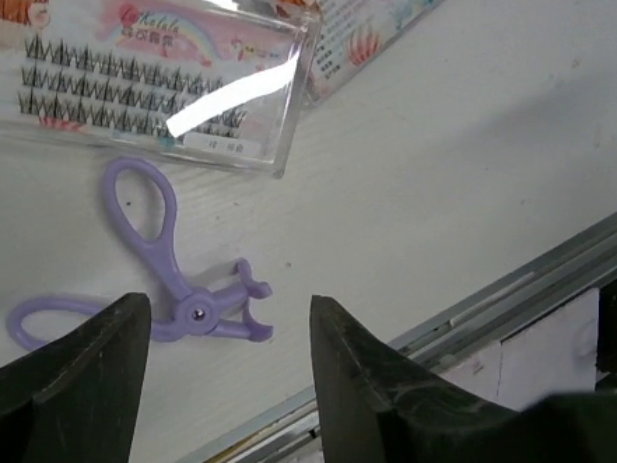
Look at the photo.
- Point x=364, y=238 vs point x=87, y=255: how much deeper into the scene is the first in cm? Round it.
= 7
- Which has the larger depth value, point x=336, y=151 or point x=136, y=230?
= point x=336, y=151
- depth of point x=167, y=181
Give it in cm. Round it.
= 21
